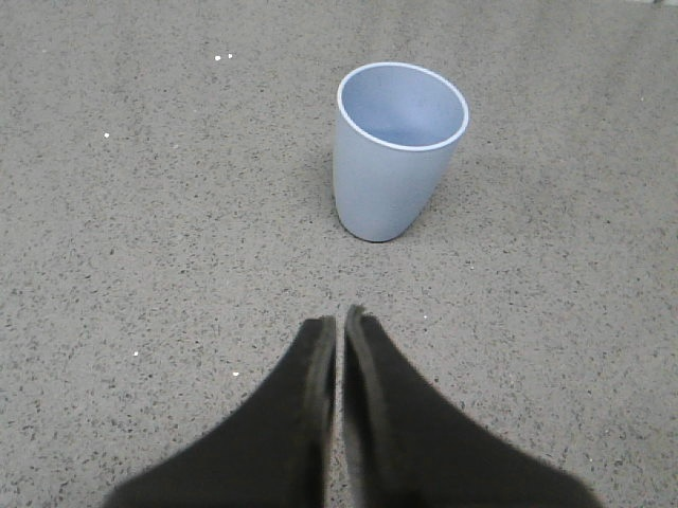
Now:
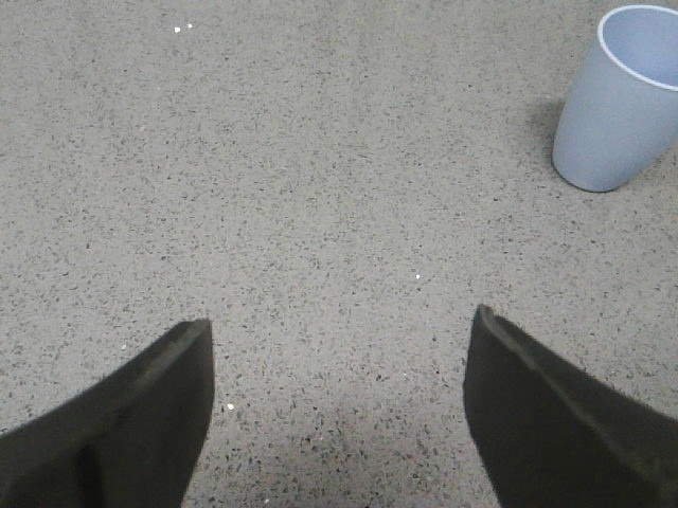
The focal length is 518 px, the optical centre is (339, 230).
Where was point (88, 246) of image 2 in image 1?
[112, 252]
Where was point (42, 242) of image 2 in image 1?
[69, 244]
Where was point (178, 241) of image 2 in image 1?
[198, 257]
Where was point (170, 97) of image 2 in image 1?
[204, 120]
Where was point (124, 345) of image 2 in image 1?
[136, 352]
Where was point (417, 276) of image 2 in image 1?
[425, 318]
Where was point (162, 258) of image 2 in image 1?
[182, 272]
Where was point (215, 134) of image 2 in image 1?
[244, 160]
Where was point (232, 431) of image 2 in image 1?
hidden
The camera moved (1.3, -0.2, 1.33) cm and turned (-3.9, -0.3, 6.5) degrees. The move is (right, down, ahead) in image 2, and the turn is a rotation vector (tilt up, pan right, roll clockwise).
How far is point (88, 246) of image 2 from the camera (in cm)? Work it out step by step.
In image 1: (112, 252)
Lens distortion: small
With the camera's turn undone = (112, 252) rotated by (3.9, 0.3, -6.5) degrees = (118, 242)
Parallax in x = 118 − 88 = 30 px
Pixels from centre = 118 − 339 = -221 px
Depth = (focal length × move right − pixels from centre × move ahead) / parallax = (518 × 1.3 − (-221) × 1.33) / 30 = (673.4 − (-293.93)) / 30 = 967.33 / 30 = 32.2 cm
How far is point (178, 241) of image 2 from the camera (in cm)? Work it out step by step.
In image 1: (198, 257)
Lens distortion: small
With the camera's turn undone = (198, 257) rotated by (3.9, 0.3, -6.5) degrees = (203, 237)
Parallax in x = 203 − 178 = 25 px
Pixels from centre = 203 − 339 = -136 px
Depth = (focal length × move right − pixels from centre × move ahead) / parallax = (518 × 1.3 − (-136) × 1.33) / 25 = (673.4 − (-180.88)) / 25 = 854.28 / 25 = 34.2 cm
